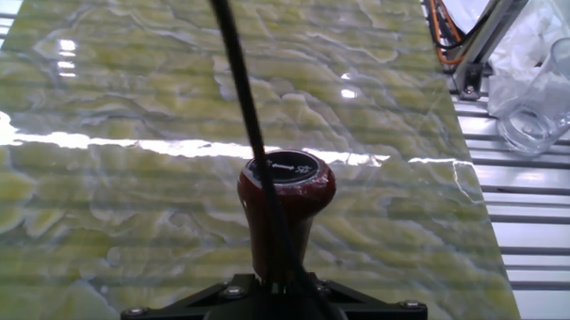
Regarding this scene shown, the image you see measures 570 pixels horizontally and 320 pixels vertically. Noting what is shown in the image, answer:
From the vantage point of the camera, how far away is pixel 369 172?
0.52 m

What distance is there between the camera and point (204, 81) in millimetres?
557

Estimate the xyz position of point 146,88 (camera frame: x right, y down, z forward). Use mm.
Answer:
(-175, -91, 536)

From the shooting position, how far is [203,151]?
497mm

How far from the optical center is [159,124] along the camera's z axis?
1.668ft

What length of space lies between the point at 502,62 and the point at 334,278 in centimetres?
43.3

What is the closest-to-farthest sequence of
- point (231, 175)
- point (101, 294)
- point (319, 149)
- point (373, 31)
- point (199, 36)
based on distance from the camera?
point (101, 294)
point (231, 175)
point (319, 149)
point (199, 36)
point (373, 31)

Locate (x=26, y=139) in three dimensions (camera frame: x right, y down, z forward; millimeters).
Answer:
(-285, -22, 471)

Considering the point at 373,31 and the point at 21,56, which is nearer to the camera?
the point at 21,56

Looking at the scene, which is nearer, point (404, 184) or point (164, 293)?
point (164, 293)

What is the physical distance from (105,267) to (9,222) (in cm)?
10.7

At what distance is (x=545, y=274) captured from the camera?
1.560 feet

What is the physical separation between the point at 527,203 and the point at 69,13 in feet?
2.13

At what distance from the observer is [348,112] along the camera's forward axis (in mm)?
565

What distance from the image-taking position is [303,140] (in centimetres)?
52.7

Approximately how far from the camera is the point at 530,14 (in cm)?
65.6

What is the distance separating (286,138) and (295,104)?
0.06 metres

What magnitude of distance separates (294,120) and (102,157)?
232 millimetres

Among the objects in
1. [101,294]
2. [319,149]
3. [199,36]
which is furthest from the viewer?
[199,36]

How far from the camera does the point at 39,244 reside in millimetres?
411

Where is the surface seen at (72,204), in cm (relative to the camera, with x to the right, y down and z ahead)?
(-21.9, 4.6, 43.8)

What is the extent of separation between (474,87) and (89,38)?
537 millimetres

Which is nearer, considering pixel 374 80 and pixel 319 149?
pixel 319 149
